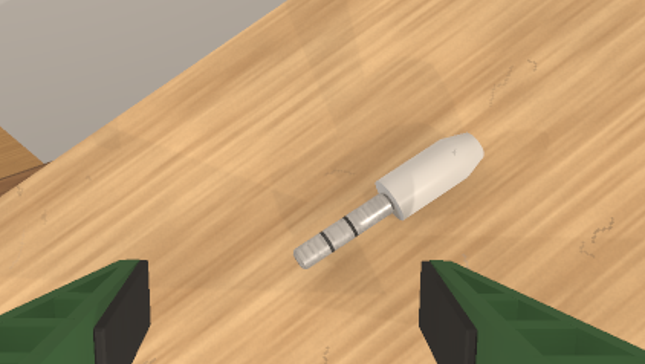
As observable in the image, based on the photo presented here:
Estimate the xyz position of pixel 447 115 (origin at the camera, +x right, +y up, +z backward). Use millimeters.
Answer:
(37, 20, -186)

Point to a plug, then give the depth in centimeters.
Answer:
[399,193], 16.4 centimeters

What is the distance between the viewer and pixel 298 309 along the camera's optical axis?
167mm

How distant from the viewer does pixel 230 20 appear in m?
0.552

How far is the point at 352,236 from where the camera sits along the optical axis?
0.542ft

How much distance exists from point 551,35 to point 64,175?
0.512 feet

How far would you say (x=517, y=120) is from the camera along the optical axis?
0.602ft

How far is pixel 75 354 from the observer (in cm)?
9.9

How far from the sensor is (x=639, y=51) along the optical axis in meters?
0.189

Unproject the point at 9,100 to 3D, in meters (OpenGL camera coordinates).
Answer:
(-0.288, 0.075, -0.543)

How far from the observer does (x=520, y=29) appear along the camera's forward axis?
0.195 meters

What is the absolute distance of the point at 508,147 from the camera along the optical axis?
0.592 feet
